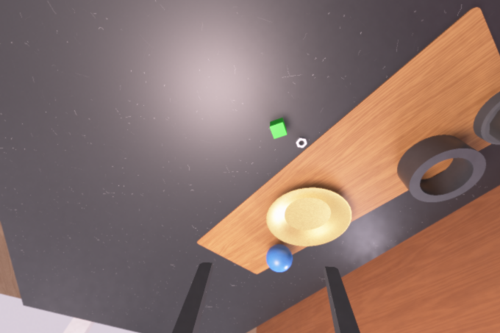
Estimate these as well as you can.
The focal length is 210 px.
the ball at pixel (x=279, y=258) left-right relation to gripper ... Right.
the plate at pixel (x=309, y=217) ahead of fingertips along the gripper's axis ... 27.8 centimetres.
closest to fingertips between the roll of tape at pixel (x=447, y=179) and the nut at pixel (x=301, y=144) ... The nut.
